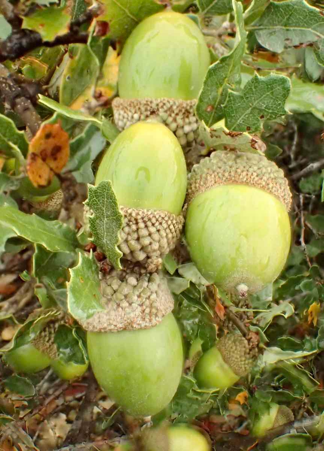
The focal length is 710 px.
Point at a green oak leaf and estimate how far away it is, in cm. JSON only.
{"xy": [105, 220], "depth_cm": 12.8}
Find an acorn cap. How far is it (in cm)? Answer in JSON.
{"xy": [238, 175], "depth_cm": 13.7}
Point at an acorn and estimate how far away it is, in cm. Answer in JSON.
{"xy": [146, 189], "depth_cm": 13.2}
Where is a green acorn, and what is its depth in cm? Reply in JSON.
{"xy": [136, 341], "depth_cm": 13.8}
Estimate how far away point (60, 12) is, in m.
0.154
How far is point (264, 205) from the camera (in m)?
0.133
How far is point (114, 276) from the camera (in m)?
0.141
